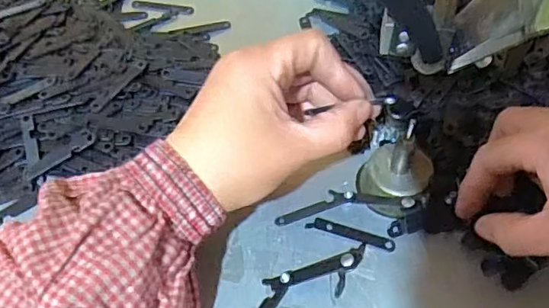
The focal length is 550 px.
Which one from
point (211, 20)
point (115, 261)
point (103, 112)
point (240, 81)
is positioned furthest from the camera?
point (211, 20)

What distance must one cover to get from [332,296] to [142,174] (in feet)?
0.415

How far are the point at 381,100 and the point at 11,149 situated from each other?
242 mm

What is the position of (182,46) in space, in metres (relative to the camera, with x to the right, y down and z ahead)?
(-0.070, -0.082, 0.416)

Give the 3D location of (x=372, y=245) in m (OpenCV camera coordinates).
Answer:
(0.059, 0.054, 0.326)

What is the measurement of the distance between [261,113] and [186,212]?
0.061m

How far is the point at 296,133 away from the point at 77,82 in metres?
0.187

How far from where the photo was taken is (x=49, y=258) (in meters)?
0.238

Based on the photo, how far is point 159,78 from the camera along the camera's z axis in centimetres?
39.3

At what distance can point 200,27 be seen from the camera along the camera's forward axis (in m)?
0.443

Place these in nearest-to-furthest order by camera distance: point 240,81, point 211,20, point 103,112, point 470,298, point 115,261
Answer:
point 115,261
point 240,81
point 470,298
point 103,112
point 211,20

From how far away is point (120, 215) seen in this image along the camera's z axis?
25.3 centimetres

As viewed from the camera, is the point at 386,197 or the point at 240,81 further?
the point at 386,197

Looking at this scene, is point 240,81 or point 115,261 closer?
point 115,261

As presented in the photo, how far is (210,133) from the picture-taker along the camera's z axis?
27.3 centimetres

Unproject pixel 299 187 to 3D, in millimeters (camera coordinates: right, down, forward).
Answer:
(16, 22, 356)

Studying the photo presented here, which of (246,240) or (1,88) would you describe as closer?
(246,240)

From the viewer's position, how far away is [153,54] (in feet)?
1.327

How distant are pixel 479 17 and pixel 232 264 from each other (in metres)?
0.189

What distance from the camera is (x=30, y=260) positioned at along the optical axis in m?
0.236

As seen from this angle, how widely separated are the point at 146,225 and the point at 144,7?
0.263m

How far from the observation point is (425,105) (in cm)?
36.8

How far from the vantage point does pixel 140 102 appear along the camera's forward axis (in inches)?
14.98
